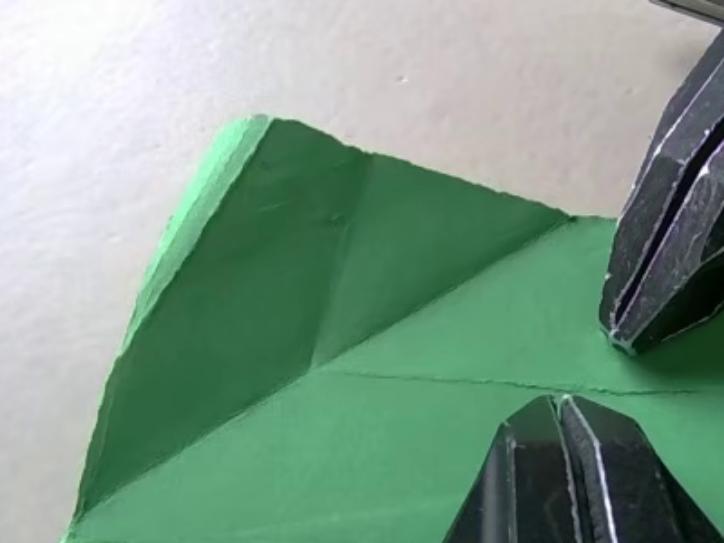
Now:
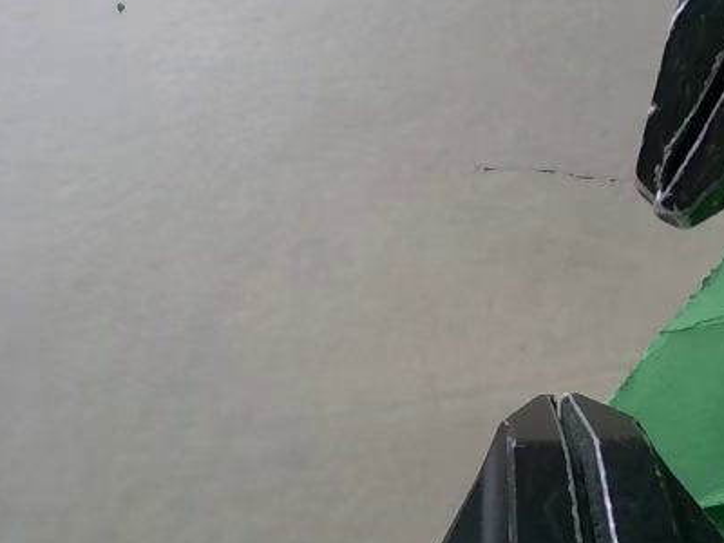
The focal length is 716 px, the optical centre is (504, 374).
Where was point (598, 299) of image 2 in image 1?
hidden
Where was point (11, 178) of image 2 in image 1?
out of view
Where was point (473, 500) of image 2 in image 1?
on the gripper
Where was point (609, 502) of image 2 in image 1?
on the gripper
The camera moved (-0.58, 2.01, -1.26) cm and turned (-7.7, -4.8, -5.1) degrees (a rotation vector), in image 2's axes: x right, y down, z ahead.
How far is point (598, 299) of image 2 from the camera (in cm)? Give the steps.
In image 1: hidden, so can't triangulate
Depth by eye ≈ 12.2 cm
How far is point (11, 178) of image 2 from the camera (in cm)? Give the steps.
In image 1: out of view, so can't triangulate
Depth by eye ≈ 14.2 cm
